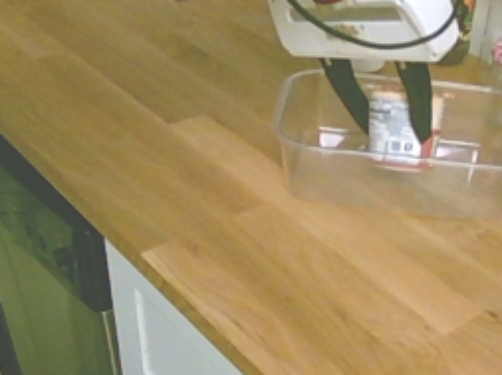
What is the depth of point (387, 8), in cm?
66.7
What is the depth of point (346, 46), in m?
0.729
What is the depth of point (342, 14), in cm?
70.7
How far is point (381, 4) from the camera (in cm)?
66.8
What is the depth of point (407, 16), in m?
0.654
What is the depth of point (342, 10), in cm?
70.3
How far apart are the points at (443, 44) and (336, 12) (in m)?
0.112
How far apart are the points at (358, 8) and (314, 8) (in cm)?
5.5
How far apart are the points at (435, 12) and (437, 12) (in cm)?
0.2
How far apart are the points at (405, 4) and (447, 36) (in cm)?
4.8
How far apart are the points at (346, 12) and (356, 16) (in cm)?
1.3
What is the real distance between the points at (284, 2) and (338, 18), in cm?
6.5
